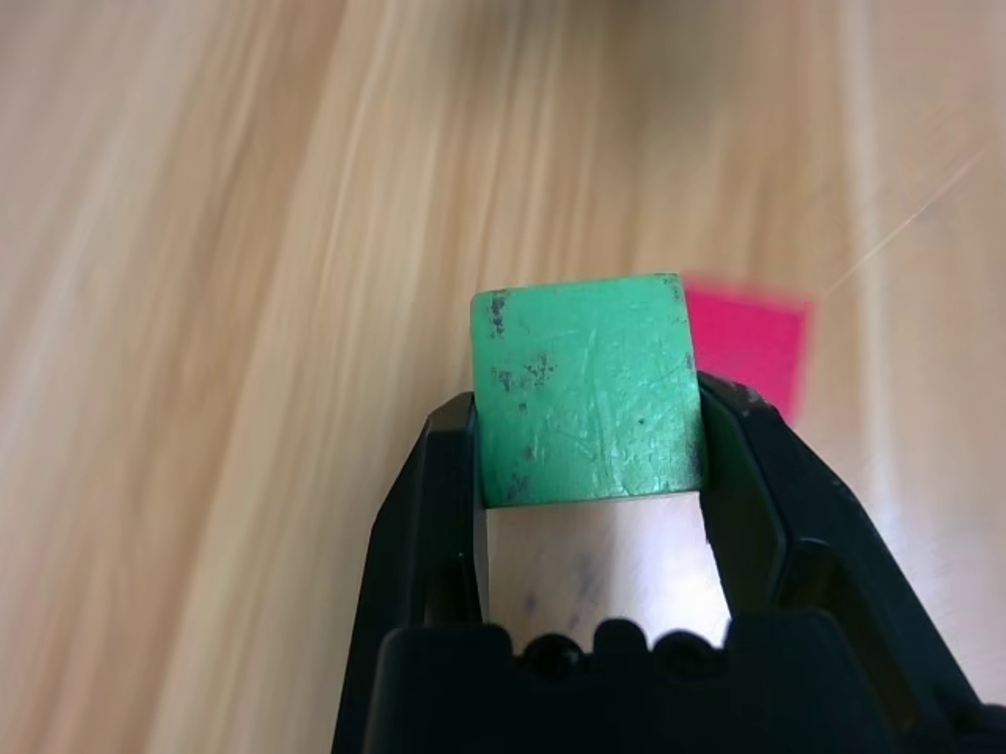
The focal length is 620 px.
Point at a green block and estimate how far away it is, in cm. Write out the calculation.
Pixel: (582, 365)
Endpoints: (476, 400), (696, 380)
Apparent span = sqrt((696 - 476)^2 + (400 - 380)^2) = 221 px
True span ≈ 3.9 cm
Distance from the camera = focal length * true span / apparent span = 620 * 3.9 / 221 = 10.9 cm
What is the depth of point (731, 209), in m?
0.240
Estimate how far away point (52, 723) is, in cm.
19.7
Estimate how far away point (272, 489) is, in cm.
21.7
